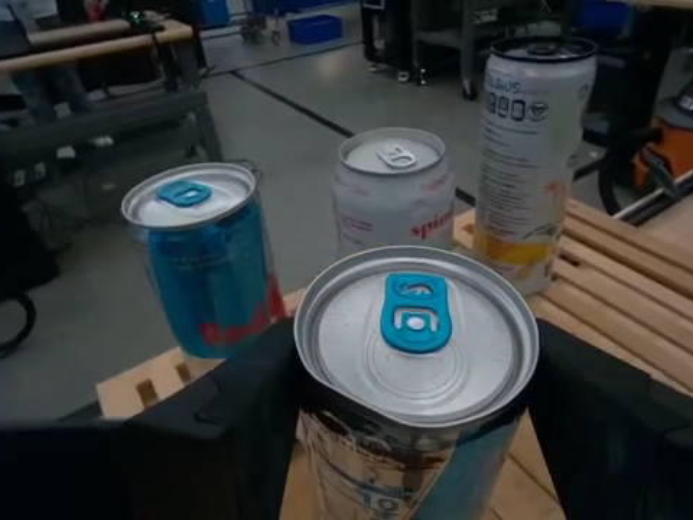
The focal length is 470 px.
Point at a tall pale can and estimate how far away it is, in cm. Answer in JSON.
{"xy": [534, 145], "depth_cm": 25.0}
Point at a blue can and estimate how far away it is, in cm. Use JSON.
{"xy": [202, 260], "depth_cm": 17.4}
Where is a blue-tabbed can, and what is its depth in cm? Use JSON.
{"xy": [416, 340], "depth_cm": 9.1}
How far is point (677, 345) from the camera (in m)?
0.281
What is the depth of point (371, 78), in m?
4.160
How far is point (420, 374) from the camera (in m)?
0.086
